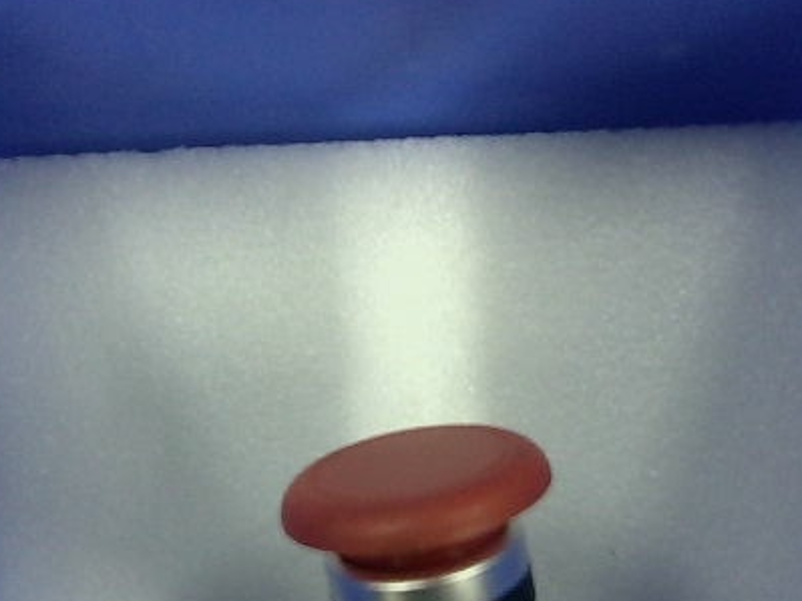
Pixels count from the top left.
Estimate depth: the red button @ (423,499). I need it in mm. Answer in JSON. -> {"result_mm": 137}
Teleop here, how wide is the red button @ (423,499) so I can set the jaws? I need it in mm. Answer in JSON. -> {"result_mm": 41}
